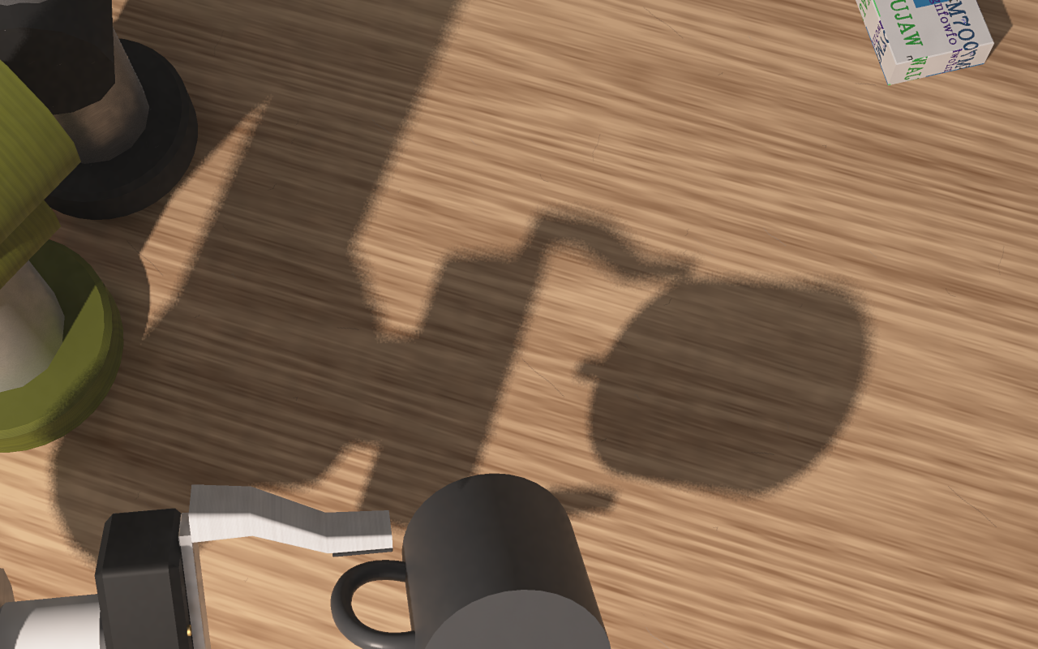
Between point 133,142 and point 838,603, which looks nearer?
point 838,603

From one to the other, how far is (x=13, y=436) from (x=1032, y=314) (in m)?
0.641

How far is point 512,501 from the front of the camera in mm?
728

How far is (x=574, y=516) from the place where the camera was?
3.061ft

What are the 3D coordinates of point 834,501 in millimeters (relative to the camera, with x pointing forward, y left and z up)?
(933, -192, -108)

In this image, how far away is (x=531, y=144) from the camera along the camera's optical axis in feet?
3.371

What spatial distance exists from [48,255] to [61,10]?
193 mm

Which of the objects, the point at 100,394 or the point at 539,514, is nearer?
the point at 539,514

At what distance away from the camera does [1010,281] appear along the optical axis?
0.984 meters

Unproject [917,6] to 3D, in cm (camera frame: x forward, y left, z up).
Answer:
(102.8, -26.8, 21.4)

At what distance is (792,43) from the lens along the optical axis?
1.052 meters

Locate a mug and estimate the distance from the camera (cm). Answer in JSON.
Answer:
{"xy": [483, 574], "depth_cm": 67.4}

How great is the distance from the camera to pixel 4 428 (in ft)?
3.033

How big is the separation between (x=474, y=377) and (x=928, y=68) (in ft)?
1.222

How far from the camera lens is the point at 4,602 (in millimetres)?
708

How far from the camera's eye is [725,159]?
1.021 metres

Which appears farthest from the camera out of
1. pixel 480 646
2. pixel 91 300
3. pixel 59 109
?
pixel 91 300

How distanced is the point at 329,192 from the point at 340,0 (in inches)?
5.92
